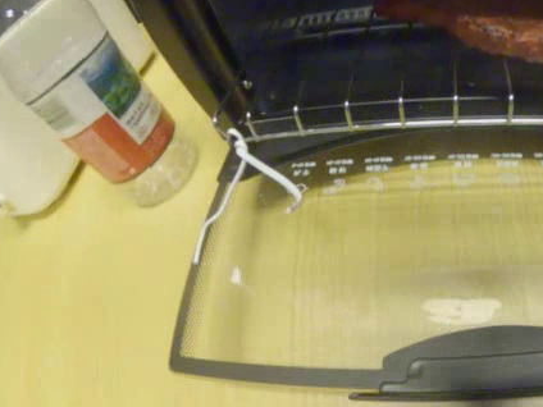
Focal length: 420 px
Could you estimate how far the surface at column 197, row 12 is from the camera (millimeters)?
178 millimeters
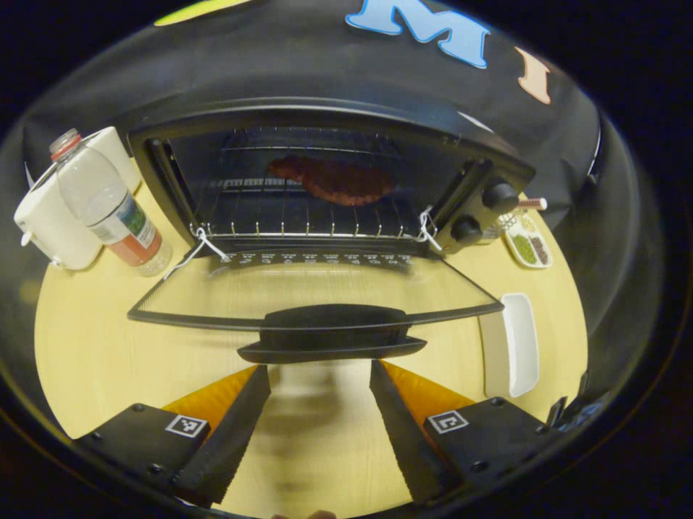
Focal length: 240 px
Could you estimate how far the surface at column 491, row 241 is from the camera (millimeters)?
354 millimeters
